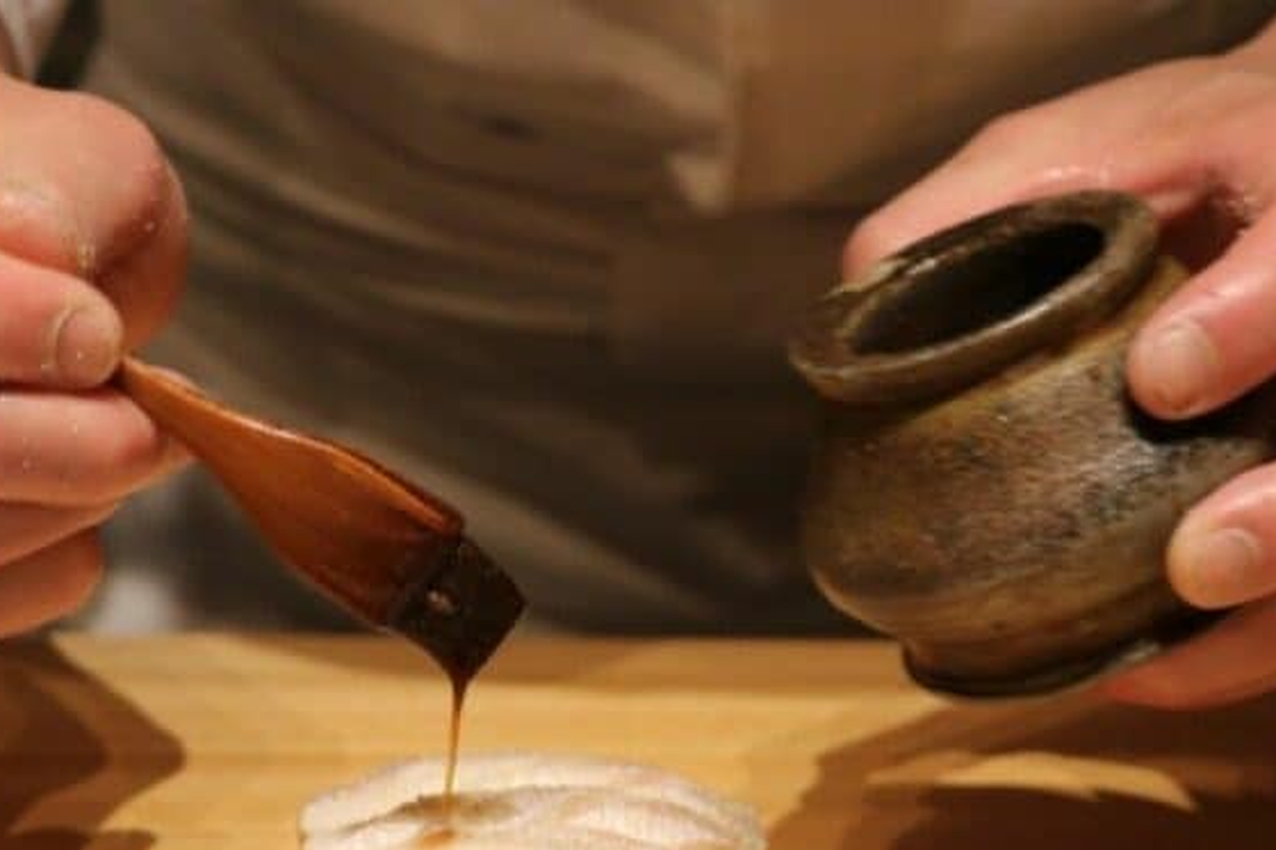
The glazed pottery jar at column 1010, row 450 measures 2.9 inches across.
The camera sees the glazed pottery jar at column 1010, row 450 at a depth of 25.6 inches.
